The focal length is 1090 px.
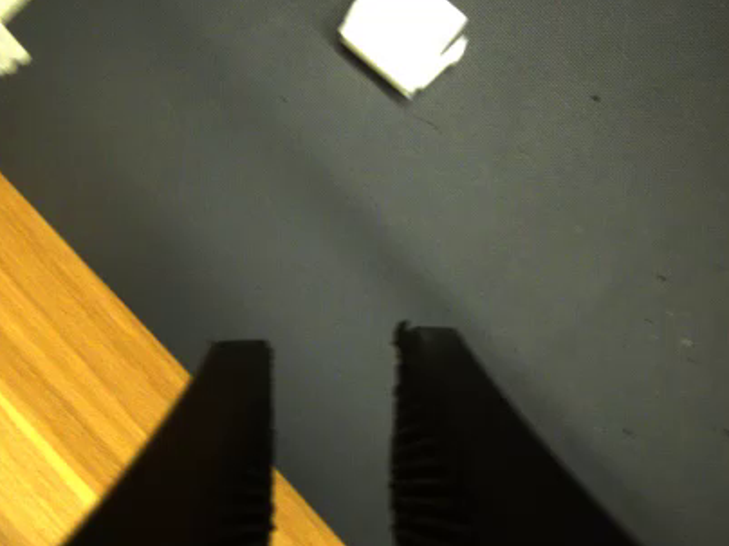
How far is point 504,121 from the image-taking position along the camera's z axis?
0.864ft

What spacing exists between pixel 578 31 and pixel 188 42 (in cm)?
9.4

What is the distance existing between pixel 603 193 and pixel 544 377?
46mm

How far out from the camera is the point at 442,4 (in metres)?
0.259

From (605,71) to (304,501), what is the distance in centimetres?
12.5

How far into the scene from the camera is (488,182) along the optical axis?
26.3 centimetres

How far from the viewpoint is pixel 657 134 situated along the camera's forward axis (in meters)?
0.263

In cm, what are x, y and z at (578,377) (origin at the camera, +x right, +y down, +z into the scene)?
(5.0, 2.5, 26.1)

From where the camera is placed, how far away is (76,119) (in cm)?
26.4

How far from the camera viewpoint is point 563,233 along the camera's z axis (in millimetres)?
262

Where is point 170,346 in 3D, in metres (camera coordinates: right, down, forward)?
(-0.046, 0.018, 0.262)

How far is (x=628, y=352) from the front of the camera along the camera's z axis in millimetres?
261

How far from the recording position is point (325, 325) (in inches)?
10.32

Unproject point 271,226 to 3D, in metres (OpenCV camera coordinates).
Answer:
(-0.022, -0.011, 0.263)

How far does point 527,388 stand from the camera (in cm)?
26.1

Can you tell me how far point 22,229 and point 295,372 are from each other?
0.242ft

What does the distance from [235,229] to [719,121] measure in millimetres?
118

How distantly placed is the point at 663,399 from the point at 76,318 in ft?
0.459
